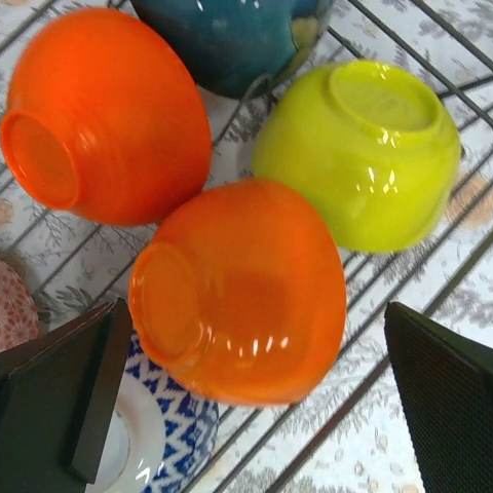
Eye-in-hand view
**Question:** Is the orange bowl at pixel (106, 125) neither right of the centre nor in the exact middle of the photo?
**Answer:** yes

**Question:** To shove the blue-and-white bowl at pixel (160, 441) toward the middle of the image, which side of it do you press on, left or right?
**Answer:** left

